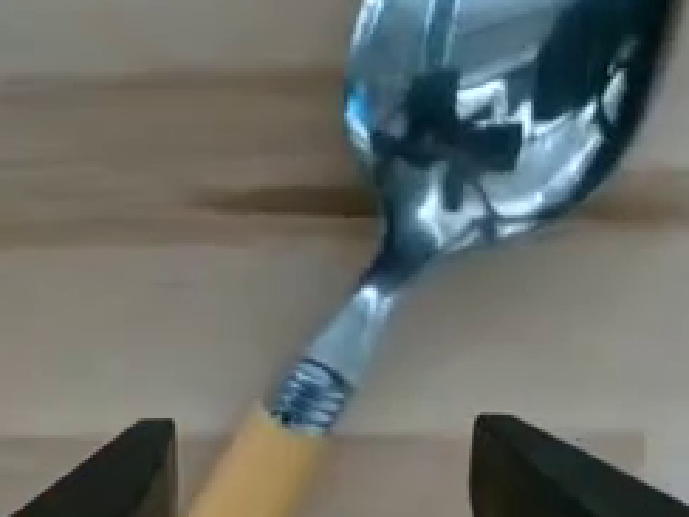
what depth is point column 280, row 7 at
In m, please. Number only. 0.13
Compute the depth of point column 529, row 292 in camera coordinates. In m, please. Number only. 0.15
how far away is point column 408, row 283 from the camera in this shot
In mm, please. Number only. 140
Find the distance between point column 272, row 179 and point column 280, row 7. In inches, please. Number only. 1
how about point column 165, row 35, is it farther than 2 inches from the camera yes
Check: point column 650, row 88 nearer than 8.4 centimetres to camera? no
